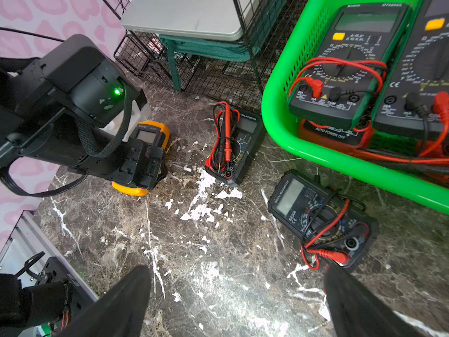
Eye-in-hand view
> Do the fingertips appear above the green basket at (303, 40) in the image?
no
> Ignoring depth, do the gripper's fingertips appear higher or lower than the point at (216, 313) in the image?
higher
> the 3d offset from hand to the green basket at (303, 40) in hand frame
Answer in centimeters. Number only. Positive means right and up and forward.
+8.2, +11.7, +21.7
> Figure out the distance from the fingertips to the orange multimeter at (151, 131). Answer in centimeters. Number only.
34.9
